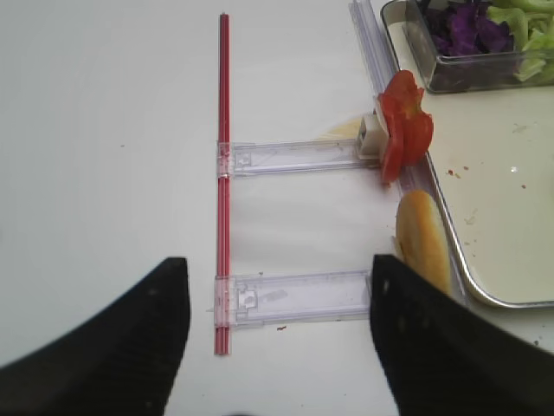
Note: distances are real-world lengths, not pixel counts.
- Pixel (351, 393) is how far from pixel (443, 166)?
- Around 21.5 cm
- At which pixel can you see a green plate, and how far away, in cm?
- I can't see the green plate here.
